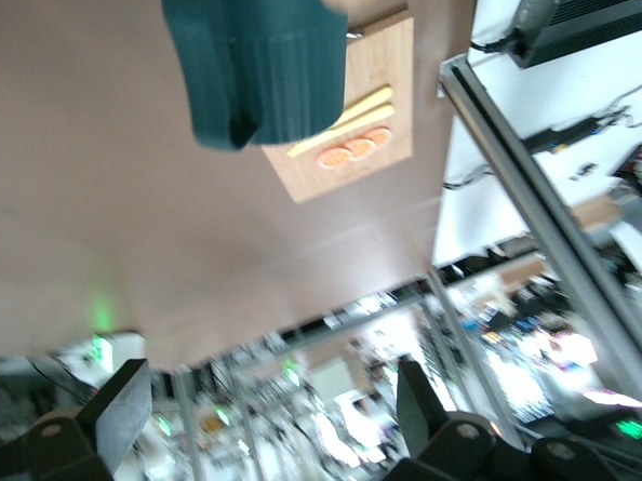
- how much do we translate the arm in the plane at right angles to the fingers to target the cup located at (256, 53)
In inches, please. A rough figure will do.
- left 0 inches; up 5 inches
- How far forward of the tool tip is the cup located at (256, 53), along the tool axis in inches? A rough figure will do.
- 1 inch
